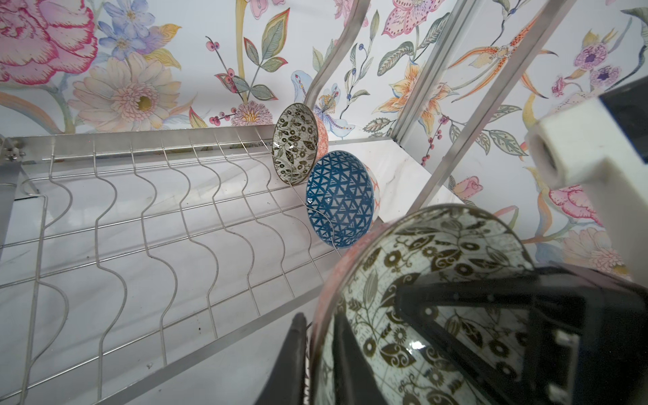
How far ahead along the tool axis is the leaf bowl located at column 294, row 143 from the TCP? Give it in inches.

13.6 in

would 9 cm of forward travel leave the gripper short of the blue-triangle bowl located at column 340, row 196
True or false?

true

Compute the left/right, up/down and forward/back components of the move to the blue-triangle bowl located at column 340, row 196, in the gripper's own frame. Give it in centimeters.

right: 2.9 cm, down: 4.7 cm and forward: 20.9 cm

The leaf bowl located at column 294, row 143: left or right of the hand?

left

